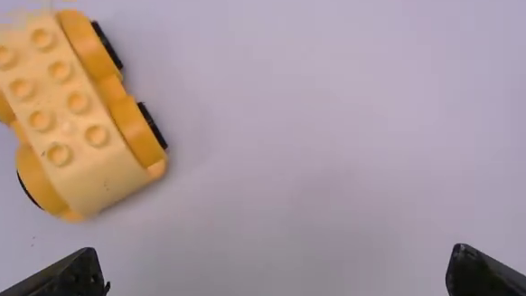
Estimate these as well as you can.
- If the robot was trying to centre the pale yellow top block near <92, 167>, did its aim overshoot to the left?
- No.
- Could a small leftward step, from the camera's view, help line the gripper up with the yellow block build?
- Yes.
